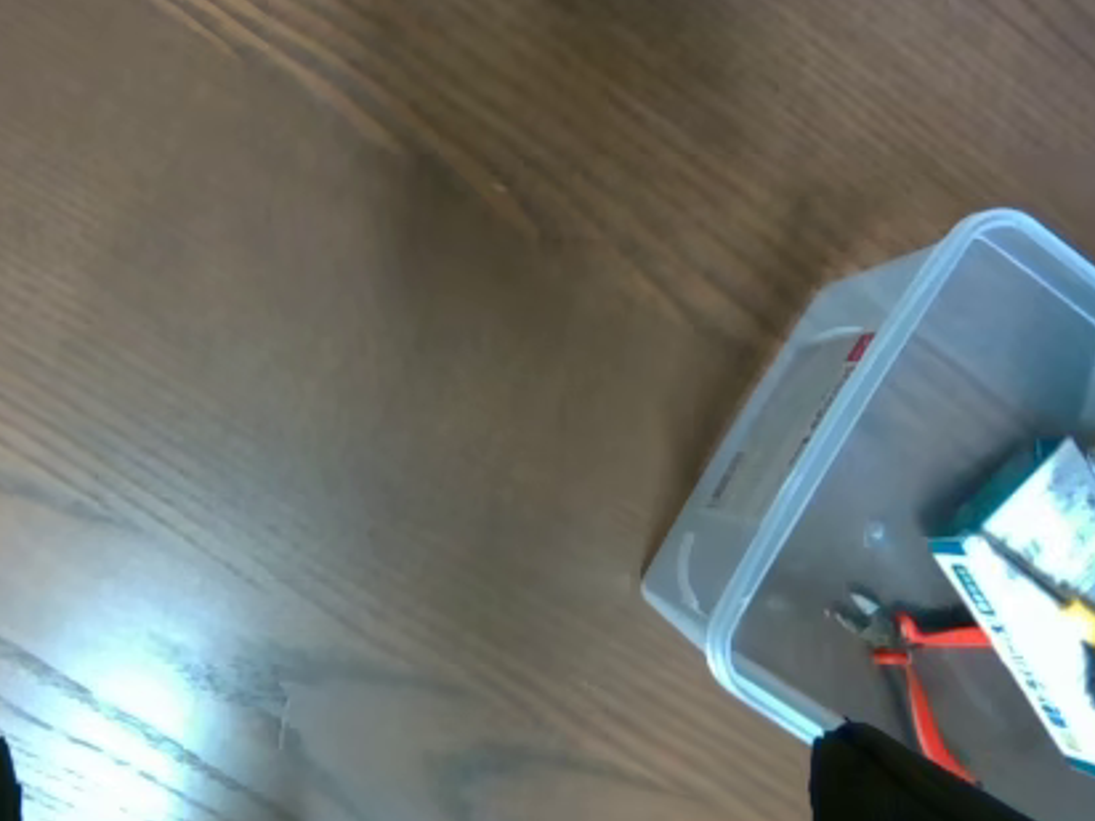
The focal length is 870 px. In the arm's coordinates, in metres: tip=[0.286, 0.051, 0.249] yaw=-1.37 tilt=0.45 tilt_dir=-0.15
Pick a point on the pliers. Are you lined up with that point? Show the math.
Pliers: pixel (891, 631)
Spot straight below the gripper: (336, 521)
Gap right in the picture: about 0.250 m
Gap up in the picture: about -0.051 m
Picture right, in the arm's axes = (cos(yaw), sin(yaw)) = (cos(-1.37), sin(-1.37)) = (0.199, -0.980)
Picture up, in the arm's axes = (-sin(yaw), cos(yaw)) = (0.980, 0.199)
Move = gap right * picture right + gap up * picture up = 0.250 * (0.199, -0.980) + (-0.051) * (0.980, 0.199) = (0.000, -0.255) m
New position = tip + move = (0.286, 0.051) + (0.000, -0.255) = (0.286, -0.204) m
Length of the move = sqrt(0.000^2 + (-0.255)^2) = 0.255 m
Lined up (within 0.02 m)? 0.255 >= 0.02, so no
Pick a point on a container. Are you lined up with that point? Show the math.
Container: pixel (974, 352)
Spot straight below the gripper: (336, 521)
Gap right in the picture: about 0.283 m
Gap up in the picture: about 0.075 m
Picture right, in the arm's axes = (cos(yaw), sin(yaw)) = (cos(-1.37), sin(-1.37)) = (0.199, -0.980)
Picture up, in the arm's axes = (-sin(yaw), cos(yaw)) = (0.980, 0.199)
Move = gap right * picture right + gap up * picture up = 0.283 * (0.199, -0.980) + 0.075 * (0.980, 0.199) = (0.130, -0.262) m
New position = tip + move = (0.286, 0.051) + (0.130, -0.262) = (0.416, -0.211) m
Length of the move = sqrt(0.130^2 + (-0.262)^2) = 0.292 m
Lined up (within 0.02 m)? 0.292 >= 0.02, so no
